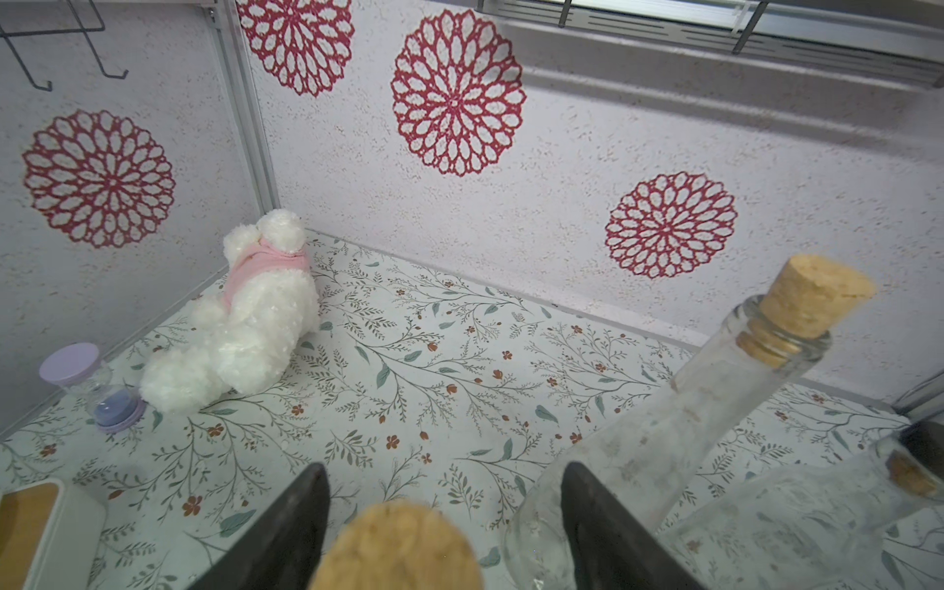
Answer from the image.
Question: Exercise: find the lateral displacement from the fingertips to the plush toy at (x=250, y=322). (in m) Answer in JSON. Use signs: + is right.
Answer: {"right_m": -0.209}

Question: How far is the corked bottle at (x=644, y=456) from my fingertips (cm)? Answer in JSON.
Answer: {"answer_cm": 14.2}

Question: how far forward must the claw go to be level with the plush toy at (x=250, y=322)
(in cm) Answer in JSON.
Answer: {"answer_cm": 23.6}

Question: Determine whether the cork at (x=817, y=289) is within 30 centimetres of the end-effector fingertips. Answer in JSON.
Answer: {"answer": true}

